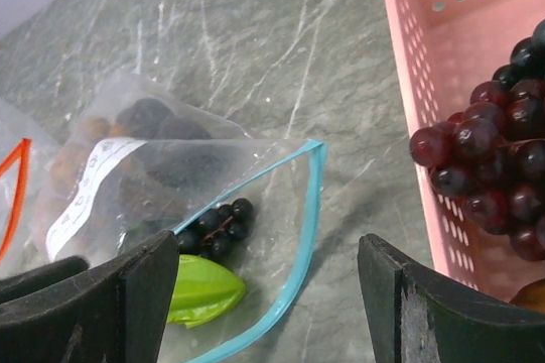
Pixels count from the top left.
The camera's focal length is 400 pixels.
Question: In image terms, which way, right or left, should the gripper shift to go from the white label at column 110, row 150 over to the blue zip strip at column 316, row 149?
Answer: Right

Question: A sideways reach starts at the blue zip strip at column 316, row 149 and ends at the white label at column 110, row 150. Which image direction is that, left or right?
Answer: Left

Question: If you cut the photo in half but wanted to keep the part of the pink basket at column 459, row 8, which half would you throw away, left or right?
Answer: Left

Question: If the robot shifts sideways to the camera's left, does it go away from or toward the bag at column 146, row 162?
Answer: Toward

